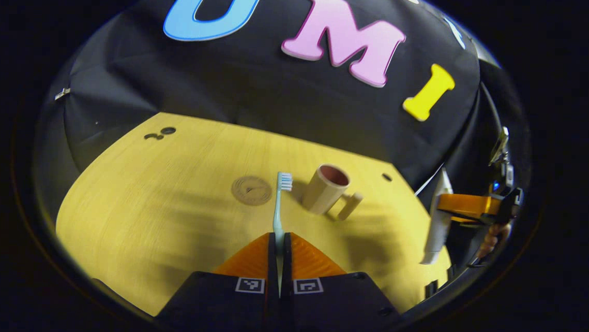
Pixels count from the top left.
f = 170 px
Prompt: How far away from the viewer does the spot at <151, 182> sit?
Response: approximately 10.5 inches

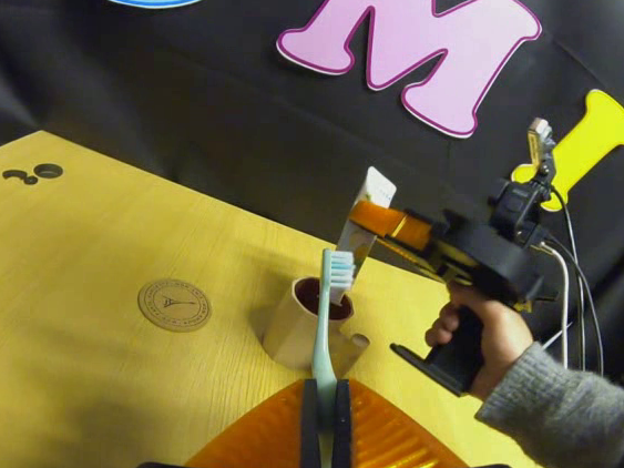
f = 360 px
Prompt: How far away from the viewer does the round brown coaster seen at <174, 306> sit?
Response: approximately 16.6 inches

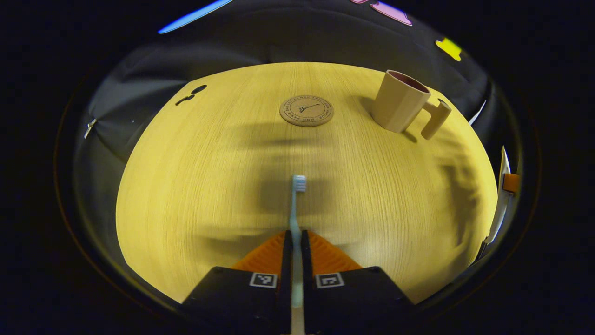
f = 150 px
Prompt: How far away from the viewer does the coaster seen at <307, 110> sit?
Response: approximately 9.7 inches

